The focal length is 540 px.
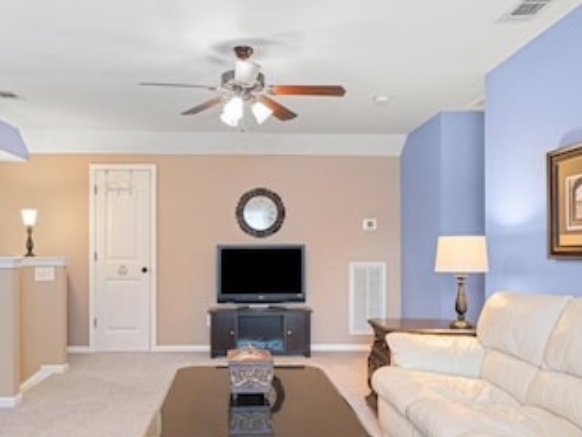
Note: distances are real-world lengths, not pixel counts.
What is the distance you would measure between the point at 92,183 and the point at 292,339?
300cm

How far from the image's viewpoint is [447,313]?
5292mm

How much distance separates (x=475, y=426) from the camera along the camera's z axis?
2318mm

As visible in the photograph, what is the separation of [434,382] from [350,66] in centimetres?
239

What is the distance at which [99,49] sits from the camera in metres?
3.75

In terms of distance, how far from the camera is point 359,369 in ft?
18.0

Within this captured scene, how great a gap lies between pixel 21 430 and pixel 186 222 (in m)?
3.32

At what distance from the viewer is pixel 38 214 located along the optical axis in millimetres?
6313

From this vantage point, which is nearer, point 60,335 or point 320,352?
point 60,335

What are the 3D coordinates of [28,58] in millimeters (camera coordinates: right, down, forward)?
(-1884, -1131, 3895)

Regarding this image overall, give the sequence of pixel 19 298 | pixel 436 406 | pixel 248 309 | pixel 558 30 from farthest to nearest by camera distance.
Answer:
pixel 248 309, pixel 19 298, pixel 558 30, pixel 436 406

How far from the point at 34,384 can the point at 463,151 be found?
15.1ft

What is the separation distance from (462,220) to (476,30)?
2.19 m

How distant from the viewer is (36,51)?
12.3 ft

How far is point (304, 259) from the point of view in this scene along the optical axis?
6.39 m

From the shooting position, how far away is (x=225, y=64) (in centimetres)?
404

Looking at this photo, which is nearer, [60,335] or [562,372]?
[562,372]

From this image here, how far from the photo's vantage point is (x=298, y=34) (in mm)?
3574

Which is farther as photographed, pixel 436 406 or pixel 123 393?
pixel 123 393

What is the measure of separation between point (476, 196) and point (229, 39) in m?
2.95

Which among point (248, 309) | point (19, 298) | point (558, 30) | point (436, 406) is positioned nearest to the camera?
point (436, 406)

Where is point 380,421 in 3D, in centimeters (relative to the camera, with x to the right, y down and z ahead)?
(57, 132, 345)

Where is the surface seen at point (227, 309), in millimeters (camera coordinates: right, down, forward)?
(-720, 1035, 5988)
